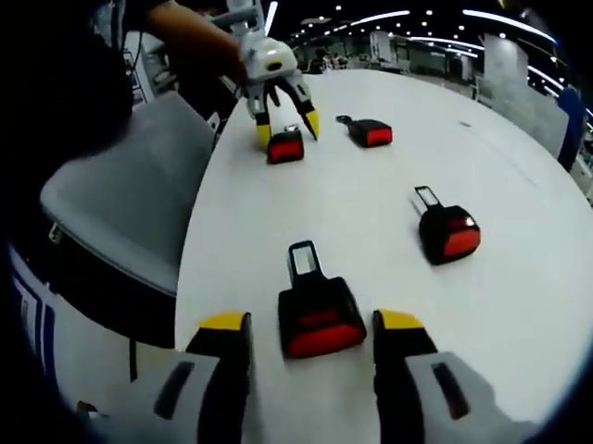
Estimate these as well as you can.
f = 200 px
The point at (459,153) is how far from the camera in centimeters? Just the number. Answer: 24.4
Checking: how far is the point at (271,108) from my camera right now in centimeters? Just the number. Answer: 52.7
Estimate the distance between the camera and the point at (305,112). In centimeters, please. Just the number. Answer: 27.6
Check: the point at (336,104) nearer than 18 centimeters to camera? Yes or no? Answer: No.
